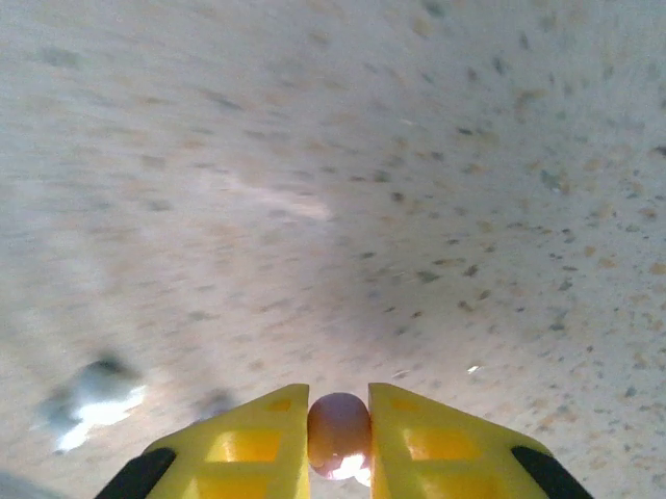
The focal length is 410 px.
In the comparison between the small pink-purple earbud at (339, 435) and pixel (519, 420), the closer to the camera is the small pink-purple earbud at (339, 435).
Seen from the camera, pixel (624, 288) lies at a depth of 0.08 metres.
The direct distance between pixel (383, 371) and pixel (584, 165) works out to 0.07 metres.
From the viewpoint of this photo, pixel (454, 32) is 0.07 metres away.
Looking through the camera, pixel (213, 395) is about 0.15 metres away.
Measured from the camera, pixel (584, 165) is 0.07 metres away.
